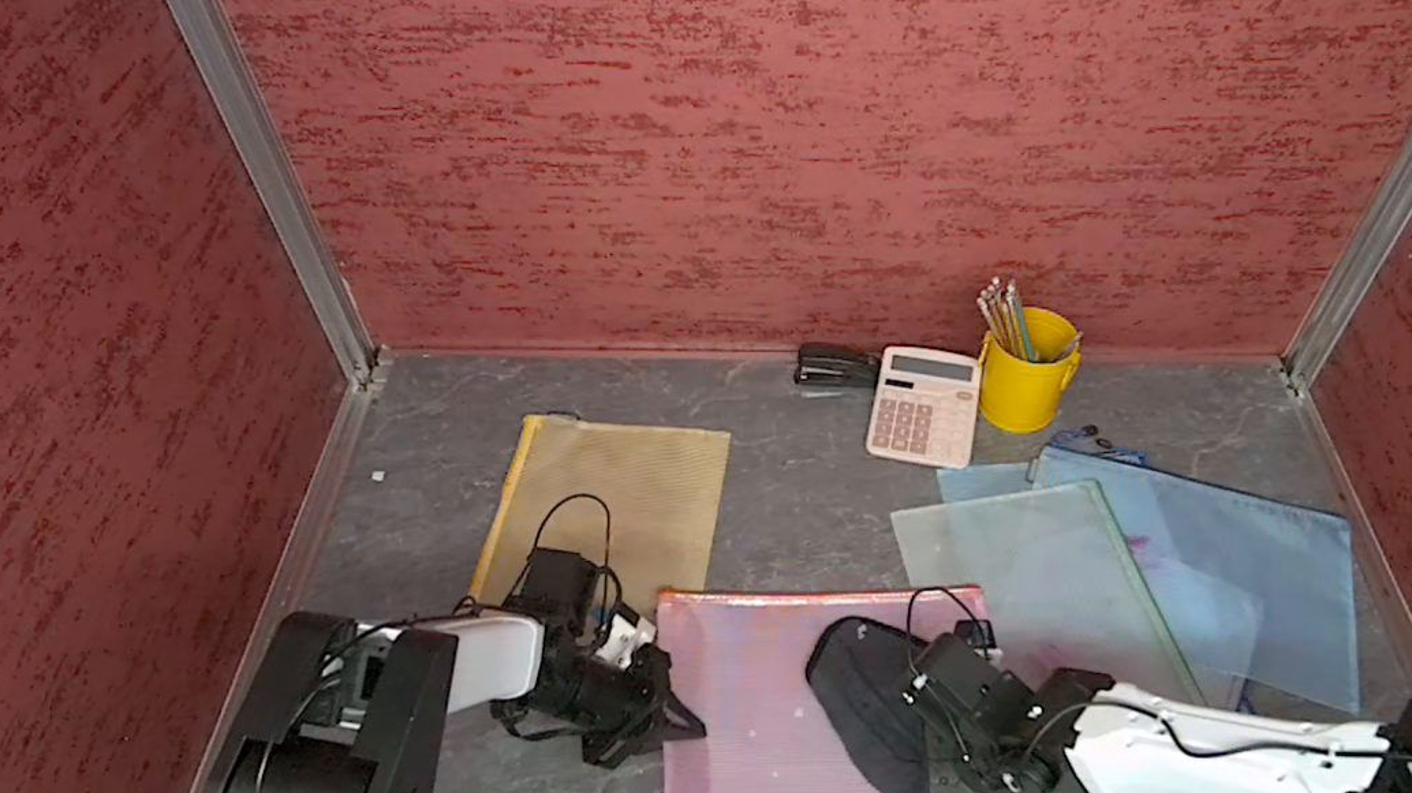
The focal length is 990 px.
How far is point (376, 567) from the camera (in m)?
1.046
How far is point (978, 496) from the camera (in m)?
1.101
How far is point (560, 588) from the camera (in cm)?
81.4
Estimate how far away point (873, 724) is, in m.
0.915
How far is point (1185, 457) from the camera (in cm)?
114.5
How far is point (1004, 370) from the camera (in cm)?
109.6
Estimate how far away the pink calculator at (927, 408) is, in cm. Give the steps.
Physical size: about 12.6 cm
Endpoints: (873, 403), (981, 413)
Size in the image = sqrt((981 - 873)^2 + (413 - 403)^2) = 108 px
Depth = focal length * physical size / size in the image = 990 * 12.6 / 108 = 115.5 cm
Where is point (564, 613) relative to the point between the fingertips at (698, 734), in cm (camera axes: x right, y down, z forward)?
-9.8, -13.3, -11.8
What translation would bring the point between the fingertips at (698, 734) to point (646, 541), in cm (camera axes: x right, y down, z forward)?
-6.9, -16.7, 14.5
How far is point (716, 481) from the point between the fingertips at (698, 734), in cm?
30.4
